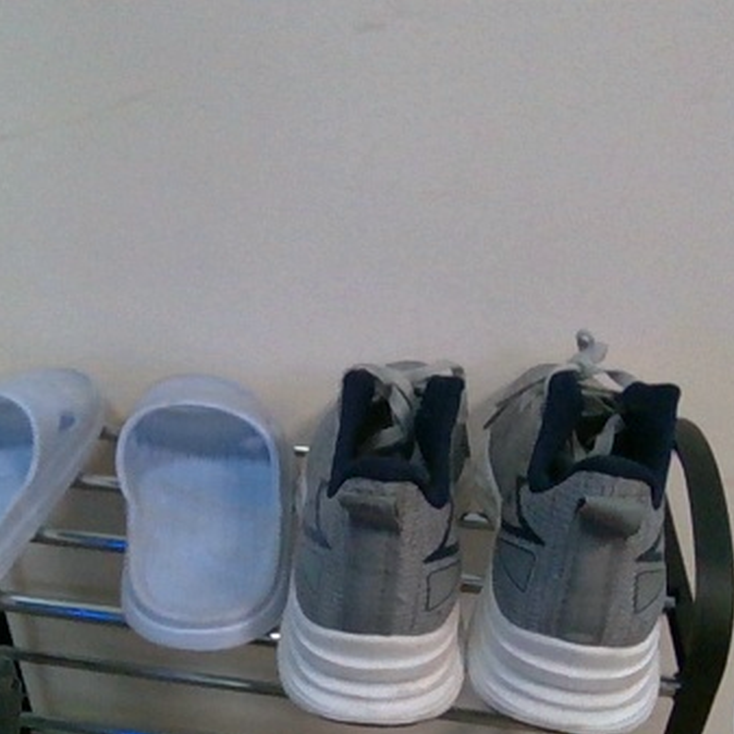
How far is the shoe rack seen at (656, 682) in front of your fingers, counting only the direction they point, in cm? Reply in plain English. The remaining forward travel before the fingers are even with the shoe rack seen at (656, 682) is 18.8 centimetres.
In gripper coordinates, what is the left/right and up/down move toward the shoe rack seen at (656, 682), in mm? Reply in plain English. The alignment correction needed for the shoe rack seen at (656, 682) in the end effector's frame is 131 millimetres to the right and 169 millimetres down.
